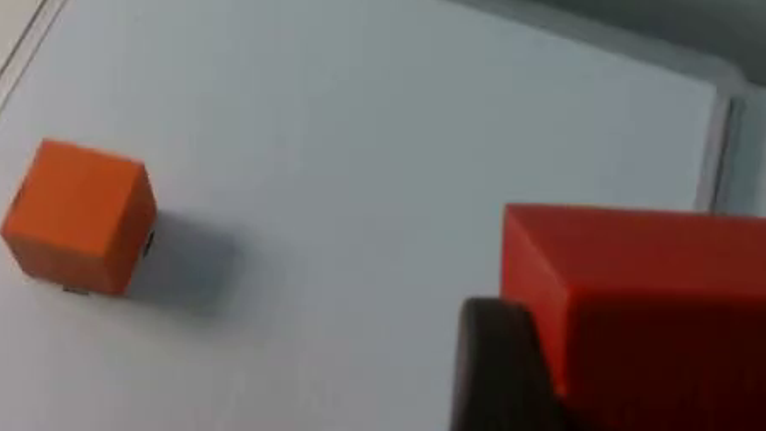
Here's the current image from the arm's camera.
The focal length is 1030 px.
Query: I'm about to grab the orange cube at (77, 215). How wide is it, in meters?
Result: About 0.071 meters.
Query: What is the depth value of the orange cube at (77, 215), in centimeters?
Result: About 47.2 centimeters.
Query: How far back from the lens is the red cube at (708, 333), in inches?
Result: About 3.8 inches.
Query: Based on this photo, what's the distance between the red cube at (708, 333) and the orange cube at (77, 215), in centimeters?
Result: About 40.8 centimeters.
